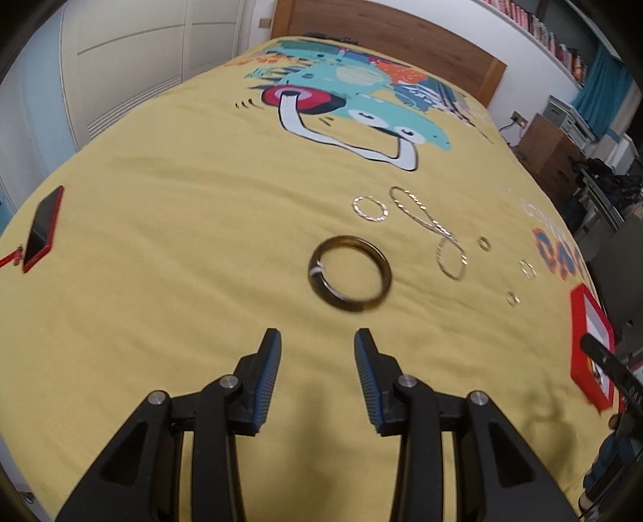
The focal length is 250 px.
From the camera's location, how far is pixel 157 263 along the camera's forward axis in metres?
0.187

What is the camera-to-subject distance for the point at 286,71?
0.581m

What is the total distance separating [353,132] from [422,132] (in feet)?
0.700

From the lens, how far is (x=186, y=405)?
6.8cm

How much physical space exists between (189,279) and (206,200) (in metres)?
0.096

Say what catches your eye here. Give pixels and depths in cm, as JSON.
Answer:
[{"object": "yellow printed bedspread", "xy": [181, 225], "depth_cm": 21.3}]

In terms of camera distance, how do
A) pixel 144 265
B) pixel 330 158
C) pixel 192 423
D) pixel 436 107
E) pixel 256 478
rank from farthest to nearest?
1. pixel 436 107
2. pixel 330 158
3. pixel 144 265
4. pixel 256 478
5. pixel 192 423

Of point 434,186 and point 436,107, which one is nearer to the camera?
point 434,186

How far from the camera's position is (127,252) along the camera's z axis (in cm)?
18.6

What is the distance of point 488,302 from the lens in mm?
229

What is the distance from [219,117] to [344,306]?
0.389m

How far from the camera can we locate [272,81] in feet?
1.614

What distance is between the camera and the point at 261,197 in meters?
0.247

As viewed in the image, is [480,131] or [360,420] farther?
[480,131]

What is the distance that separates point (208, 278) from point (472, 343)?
248 millimetres

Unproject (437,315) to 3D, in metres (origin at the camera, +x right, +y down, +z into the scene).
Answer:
(0.111, 0.041, 0.209)

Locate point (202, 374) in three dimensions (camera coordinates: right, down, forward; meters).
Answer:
(-0.082, 0.074, 0.150)

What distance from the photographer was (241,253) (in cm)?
20.7
